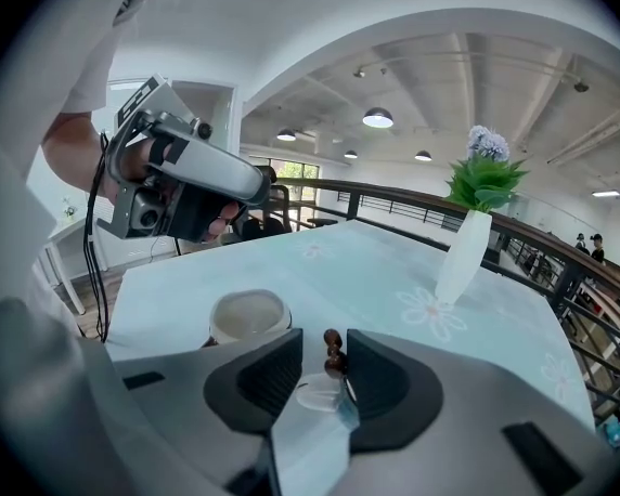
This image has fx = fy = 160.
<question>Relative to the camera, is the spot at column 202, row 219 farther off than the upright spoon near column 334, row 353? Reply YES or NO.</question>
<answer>YES.</answer>
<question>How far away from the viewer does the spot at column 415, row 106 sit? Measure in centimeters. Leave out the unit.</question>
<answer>279.0</answer>
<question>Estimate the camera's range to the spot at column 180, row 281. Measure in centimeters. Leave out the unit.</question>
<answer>31.4</answer>
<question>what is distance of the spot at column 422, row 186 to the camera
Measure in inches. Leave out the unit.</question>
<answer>178.3</answer>
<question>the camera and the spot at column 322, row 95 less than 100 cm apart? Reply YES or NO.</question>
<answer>NO.</answer>
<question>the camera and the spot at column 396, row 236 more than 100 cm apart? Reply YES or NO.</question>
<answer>NO.</answer>
